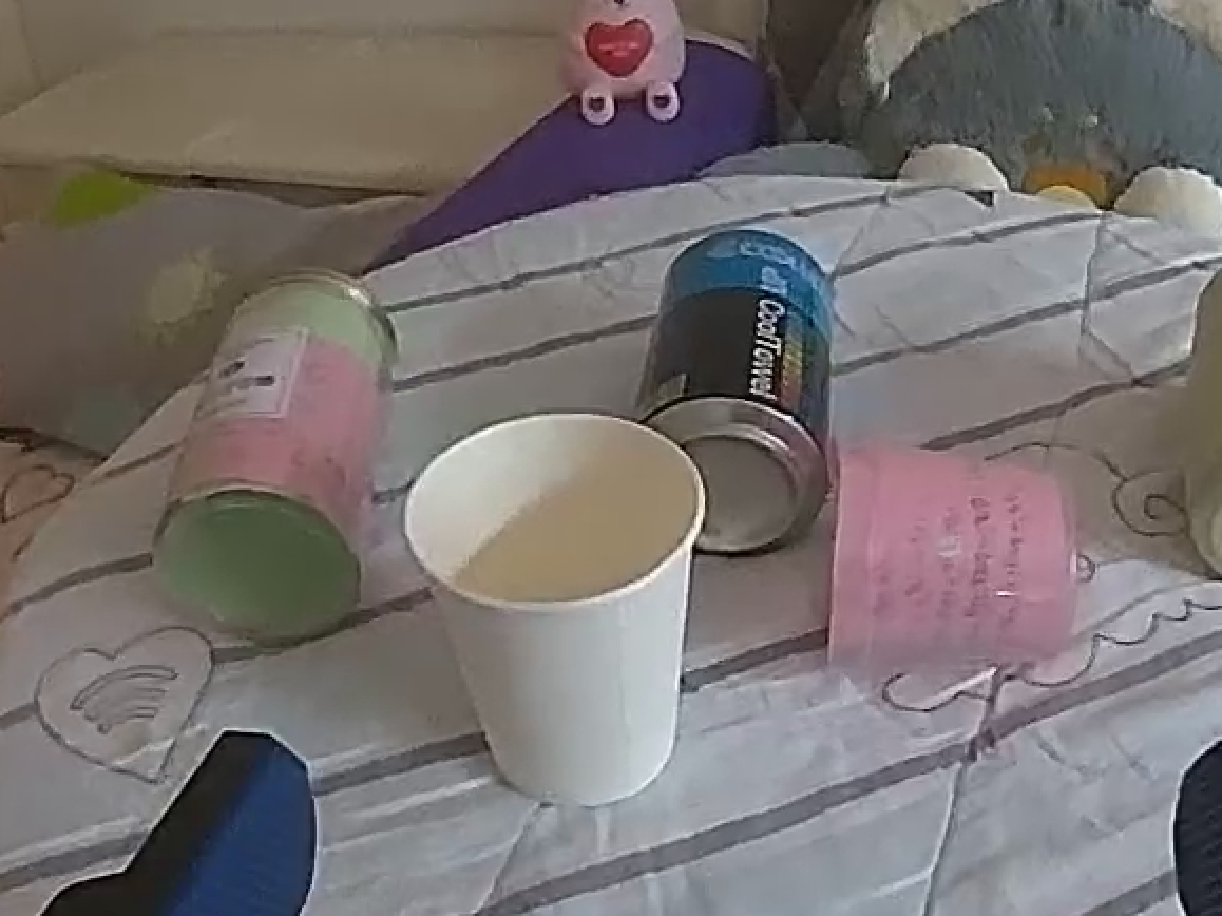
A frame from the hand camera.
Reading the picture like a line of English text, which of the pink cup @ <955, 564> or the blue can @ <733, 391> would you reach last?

the pink cup

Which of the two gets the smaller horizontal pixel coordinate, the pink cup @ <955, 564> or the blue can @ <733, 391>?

the blue can

